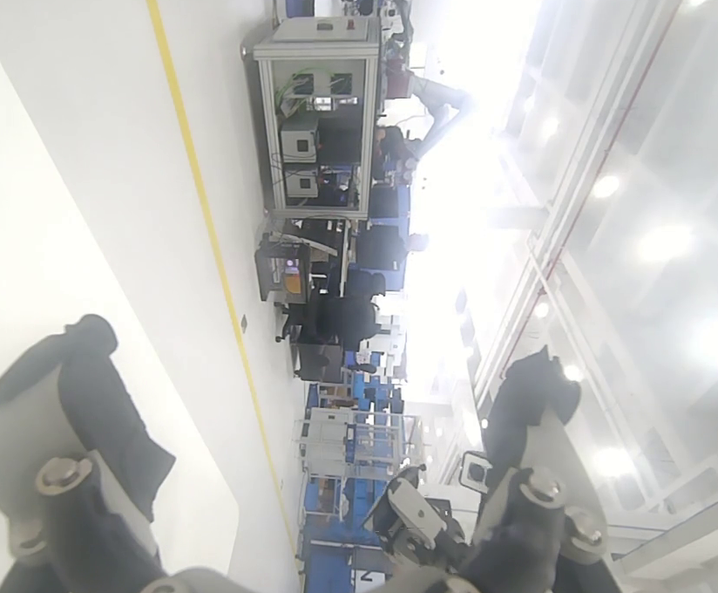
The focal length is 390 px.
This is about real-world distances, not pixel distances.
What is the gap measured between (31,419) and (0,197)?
0.32 m

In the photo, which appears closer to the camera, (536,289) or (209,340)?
(209,340)

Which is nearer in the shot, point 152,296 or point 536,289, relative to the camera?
point 152,296

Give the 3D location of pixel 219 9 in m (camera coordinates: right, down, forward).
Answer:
(-0.791, -1.543, 2.292)

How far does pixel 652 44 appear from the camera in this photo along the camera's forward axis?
512.0cm

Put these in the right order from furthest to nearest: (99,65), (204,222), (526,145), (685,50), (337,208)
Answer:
(526,145) → (685,50) → (337,208) → (204,222) → (99,65)

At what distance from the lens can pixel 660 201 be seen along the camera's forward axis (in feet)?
15.65

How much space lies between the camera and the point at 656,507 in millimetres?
4144

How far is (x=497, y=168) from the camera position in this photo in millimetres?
7112

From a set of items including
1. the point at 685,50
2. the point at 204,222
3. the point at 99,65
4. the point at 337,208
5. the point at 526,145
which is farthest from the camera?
the point at 526,145

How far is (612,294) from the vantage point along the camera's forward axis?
524.7 cm

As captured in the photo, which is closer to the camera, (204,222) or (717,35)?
(204,222)

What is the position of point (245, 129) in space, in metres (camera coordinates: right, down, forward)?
(-0.816, -1.128, 2.810)

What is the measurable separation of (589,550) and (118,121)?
1.74 m

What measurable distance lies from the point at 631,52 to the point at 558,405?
6.58m

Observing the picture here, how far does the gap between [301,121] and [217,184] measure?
1.02 meters

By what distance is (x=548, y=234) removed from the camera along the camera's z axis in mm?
6303

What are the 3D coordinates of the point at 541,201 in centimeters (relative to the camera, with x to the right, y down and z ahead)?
(269.0, -133.9, 646.2)

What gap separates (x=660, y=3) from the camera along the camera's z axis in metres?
4.99

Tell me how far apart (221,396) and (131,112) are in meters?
1.66

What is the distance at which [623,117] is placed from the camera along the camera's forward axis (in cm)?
541.2

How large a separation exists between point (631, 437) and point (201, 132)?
523.0 centimetres

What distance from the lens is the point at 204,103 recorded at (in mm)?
2112
